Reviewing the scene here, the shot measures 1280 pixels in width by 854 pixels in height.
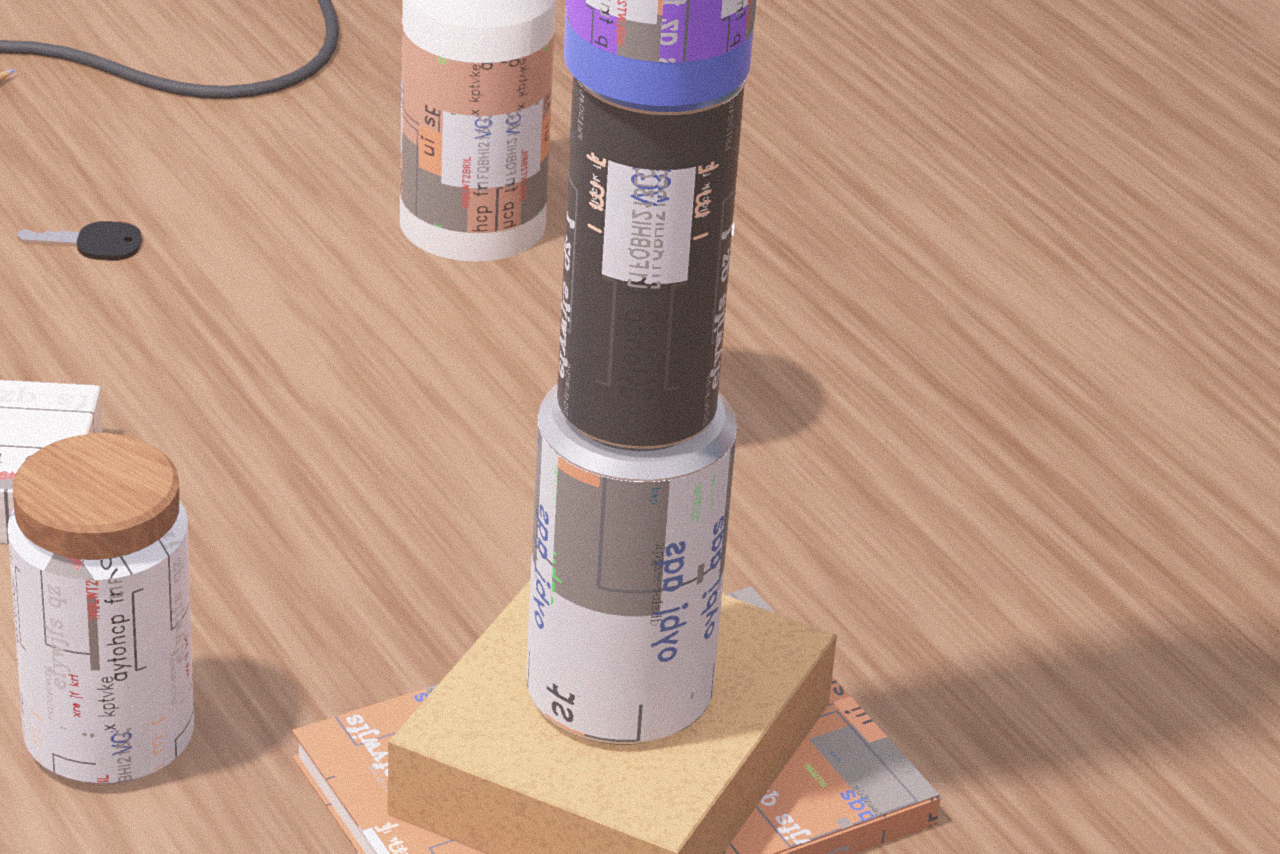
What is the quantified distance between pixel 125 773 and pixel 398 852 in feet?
0.351

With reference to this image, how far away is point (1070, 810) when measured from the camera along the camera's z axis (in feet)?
3.903

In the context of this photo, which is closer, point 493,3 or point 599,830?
point 599,830

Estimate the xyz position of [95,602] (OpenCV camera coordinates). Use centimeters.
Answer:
(-18.6, 6.0, 111.6)

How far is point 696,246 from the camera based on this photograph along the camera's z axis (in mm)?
1019

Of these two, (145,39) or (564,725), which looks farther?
(145,39)

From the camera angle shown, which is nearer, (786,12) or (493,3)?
(493,3)

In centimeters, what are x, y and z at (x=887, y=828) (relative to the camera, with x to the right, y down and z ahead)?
(8.8, 14.3, 116.6)

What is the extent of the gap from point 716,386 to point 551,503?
0.069 meters

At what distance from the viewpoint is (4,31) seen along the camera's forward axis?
1607mm

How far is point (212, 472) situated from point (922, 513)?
0.947 feet

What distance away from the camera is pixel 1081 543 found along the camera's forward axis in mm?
1320

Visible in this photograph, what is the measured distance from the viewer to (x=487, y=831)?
1.128 metres

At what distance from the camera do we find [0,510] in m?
1.271

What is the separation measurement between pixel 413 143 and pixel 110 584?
38.4 centimetres

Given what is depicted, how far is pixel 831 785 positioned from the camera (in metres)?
1.173

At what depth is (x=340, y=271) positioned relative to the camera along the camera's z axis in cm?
145.1
